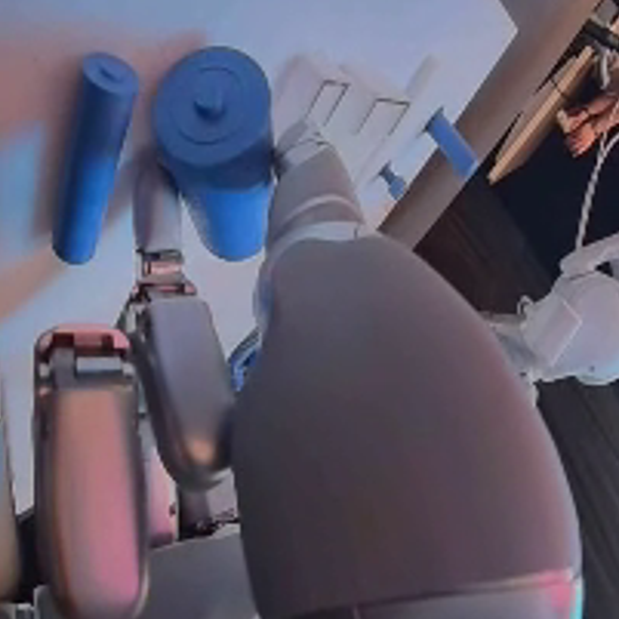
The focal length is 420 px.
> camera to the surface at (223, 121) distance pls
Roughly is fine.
105 mm.
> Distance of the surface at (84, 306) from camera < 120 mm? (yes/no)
No.
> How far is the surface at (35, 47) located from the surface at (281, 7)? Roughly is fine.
75 mm.
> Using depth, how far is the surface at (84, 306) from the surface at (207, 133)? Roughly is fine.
87 mm.
